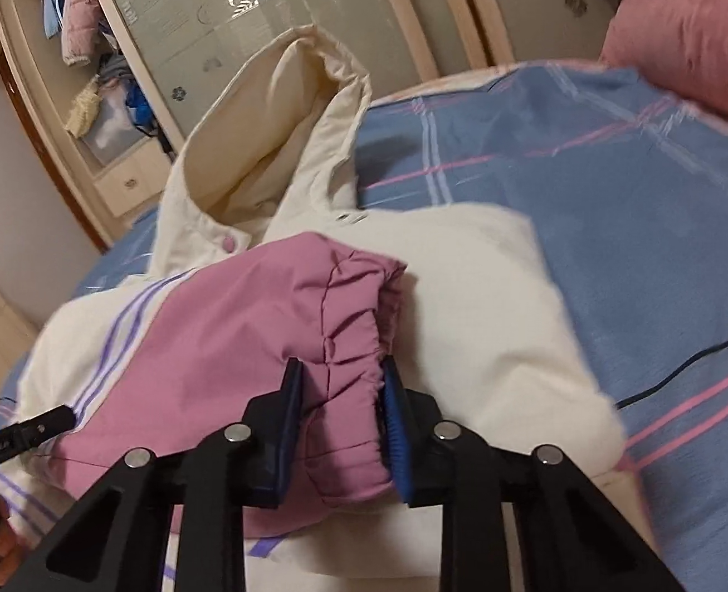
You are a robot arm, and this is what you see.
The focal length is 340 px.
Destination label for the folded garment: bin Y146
What distance is the spot at pixel 607,426 from the camera at? Roughly is fine. Answer: 94 millimetres
Estimate the distance from the camera to the spot at pixel 335,153. Roughly is fine. Answer: 364 millimetres
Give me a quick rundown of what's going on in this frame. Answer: A gripper's two jaws are on either side of the gathered end of a pink section on a cream fabric item, which is lying on a bed. A cabinet with an open section holding clothes or bags is in the background. There is also a pink cushion-like object at the top right.
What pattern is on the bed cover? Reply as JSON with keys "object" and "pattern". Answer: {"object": "bed cover", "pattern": "crossing stripes"}
Range to the spot at pixel 580,173? Roughly is fine. Answer: 284 millimetres
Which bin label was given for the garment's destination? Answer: The garment's destination is bin Y146.
What's the depth to the spot at pixel 242,121? Roughly is fine. Answer: 311 millimetres
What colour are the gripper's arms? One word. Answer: Black
